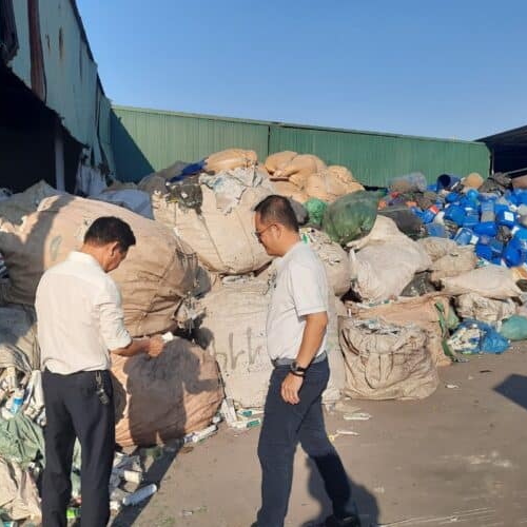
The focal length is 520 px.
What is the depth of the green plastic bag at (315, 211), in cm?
663.3
